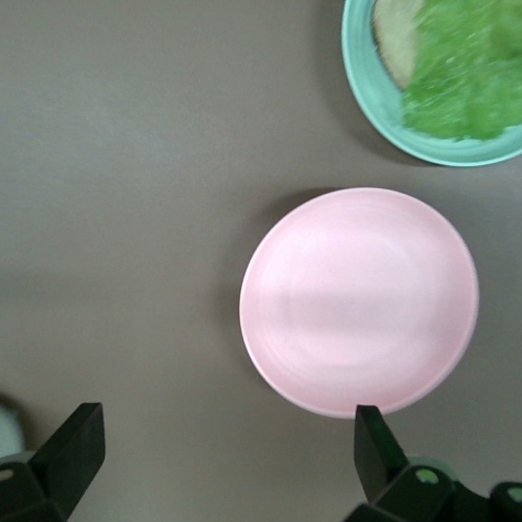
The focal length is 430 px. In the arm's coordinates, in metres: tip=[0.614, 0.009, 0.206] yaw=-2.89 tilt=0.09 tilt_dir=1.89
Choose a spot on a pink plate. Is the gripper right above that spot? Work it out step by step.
Pink plate: pixel (358, 296)
Going straight down, the gripper lands at: (241, 302)
Error right in the image ≈ 0.102 m
Error up in the image ≈ -0.004 m
Image right, in the arm's axes = (cos(yaw), sin(yaw)) = (cos(-2.89), sin(-2.89)) = (-0.969, -0.249)
Image up, in the arm's axes = (-sin(yaw), cos(yaw)) = (0.249, -0.969)
Move = error right × image right + error up × image up = 0.102 × (-0.969, -0.249) + (-0.004) × (0.249, -0.969) = (-0.100, -0.022) m
Target = tip + move = (0.614, 0.009) + (-0.100, -0.022) = (0.514, -0.013) m
Length of the move = √((-0.100)² + (-0.022)²) = 0.102 m
Lined up (within 0.02 m)? 0.102 ≥ 0.02, so no
